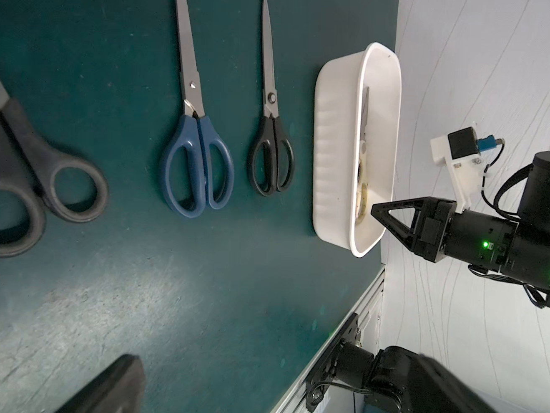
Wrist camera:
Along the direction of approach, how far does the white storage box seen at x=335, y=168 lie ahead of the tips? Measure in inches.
Looks like 10.4 inches.
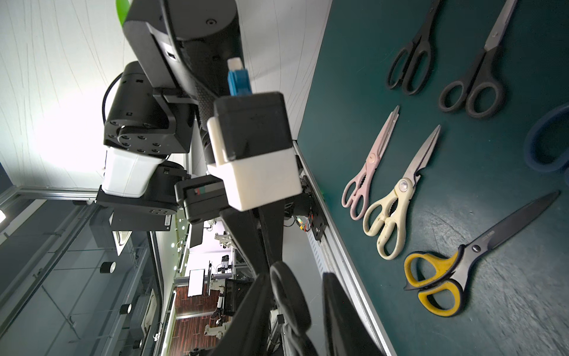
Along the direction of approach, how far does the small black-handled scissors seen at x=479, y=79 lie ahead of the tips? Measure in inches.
Looks like 6.5 inches.
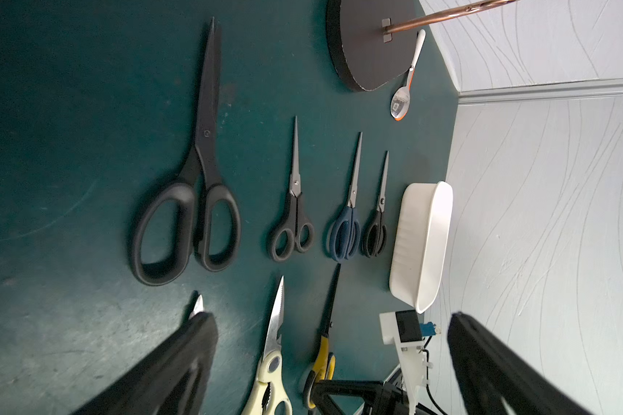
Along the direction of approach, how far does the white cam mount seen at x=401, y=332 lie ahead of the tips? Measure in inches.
Looks like 5.0 inches.
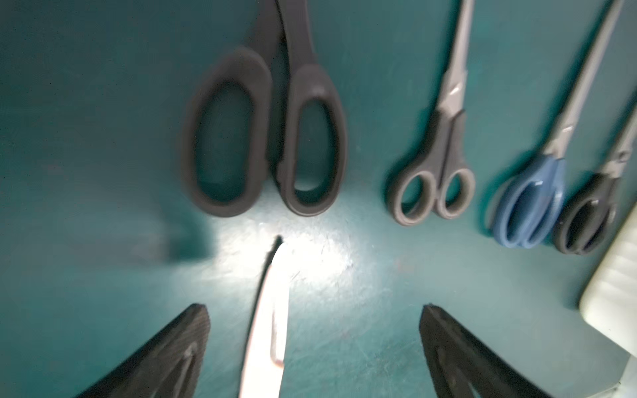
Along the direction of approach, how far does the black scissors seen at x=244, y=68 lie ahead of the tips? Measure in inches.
Looks like 1.4 inches.
